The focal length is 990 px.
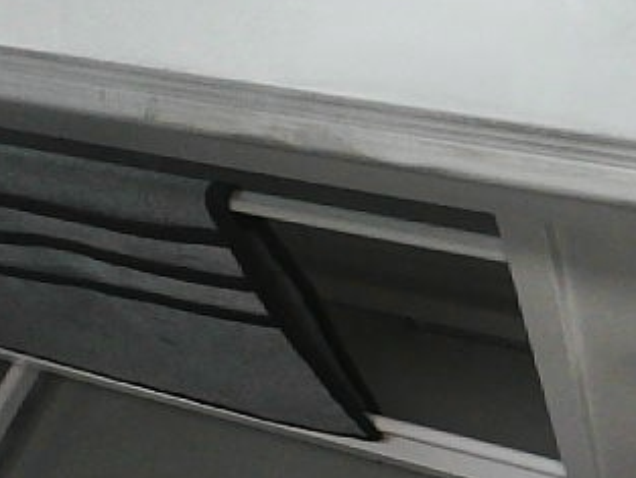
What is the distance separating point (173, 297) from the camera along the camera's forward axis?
561 mm

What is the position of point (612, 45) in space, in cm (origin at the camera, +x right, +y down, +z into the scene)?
(7.7, -5.1, 25.8)

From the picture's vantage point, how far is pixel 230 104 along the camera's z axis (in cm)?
32.8

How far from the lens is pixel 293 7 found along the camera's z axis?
11.89 inches

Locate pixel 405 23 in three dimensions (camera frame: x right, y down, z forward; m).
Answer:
(0.025, -0.061, 0.286)

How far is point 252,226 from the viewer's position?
47.5 cm

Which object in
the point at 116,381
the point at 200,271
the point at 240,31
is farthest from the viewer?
the point at 116,381

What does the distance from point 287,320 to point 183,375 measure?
176mm

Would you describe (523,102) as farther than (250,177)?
No

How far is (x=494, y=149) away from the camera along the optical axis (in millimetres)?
286

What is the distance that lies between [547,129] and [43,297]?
0.443m

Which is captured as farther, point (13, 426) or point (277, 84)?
point (13, 426)

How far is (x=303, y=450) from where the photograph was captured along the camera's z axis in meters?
1.153

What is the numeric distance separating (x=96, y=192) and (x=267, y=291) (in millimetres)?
93

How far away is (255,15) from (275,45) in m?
0.010

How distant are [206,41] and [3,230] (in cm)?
29.0

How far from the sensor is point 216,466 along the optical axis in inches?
46.36

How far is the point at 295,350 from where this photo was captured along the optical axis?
56.1cm

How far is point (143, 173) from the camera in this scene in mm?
472

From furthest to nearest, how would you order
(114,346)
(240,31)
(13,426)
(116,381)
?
(13,426) > (116,381) > (114,346) > (240,31)

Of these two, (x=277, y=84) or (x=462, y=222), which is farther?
(x=462, y=222)

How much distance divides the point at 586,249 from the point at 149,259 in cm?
24.4

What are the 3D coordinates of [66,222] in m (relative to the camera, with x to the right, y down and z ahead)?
(-0.126, -0.007, 0.530)
